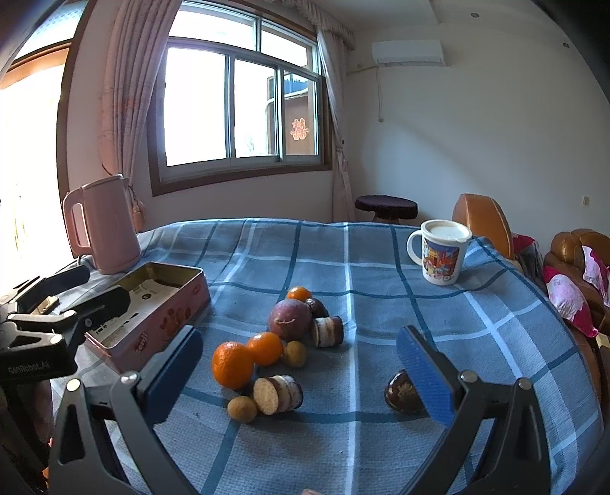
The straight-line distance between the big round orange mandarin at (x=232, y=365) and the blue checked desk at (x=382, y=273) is 0.32 meters.
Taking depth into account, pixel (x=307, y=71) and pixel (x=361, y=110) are 0.80 meters apart.
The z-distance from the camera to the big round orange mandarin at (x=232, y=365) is 0.19 meters.
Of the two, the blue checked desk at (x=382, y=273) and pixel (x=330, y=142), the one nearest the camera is the blue checked desk at (x=382, y=273).
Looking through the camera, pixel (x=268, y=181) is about 1.77 meters away.
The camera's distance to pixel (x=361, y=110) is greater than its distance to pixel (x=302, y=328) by 1.96 meters.
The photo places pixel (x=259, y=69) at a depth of 1.45 meters.
